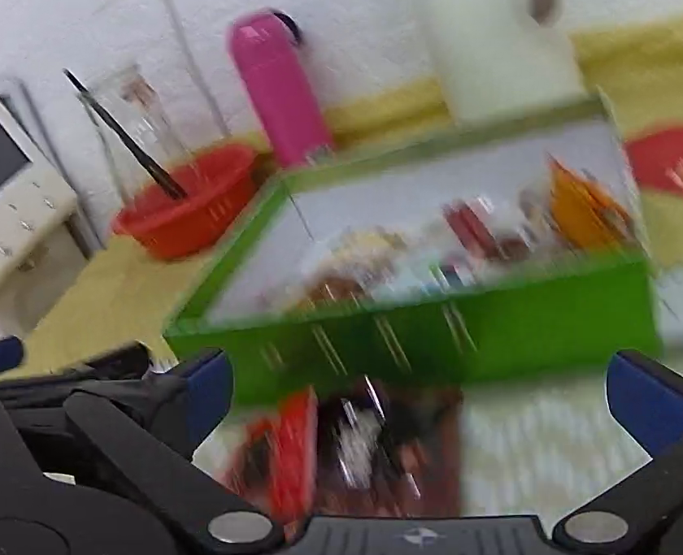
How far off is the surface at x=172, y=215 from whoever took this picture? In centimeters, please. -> It's 58.8cm away.
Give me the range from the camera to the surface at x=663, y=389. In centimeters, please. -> I'd say 10.0cm.
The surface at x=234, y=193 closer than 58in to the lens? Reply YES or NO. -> YES
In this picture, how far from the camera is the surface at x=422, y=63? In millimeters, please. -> Its depth is about 622mm.
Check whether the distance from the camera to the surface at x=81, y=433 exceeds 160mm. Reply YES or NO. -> NO
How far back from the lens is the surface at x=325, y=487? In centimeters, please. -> Close to 27.6cm.
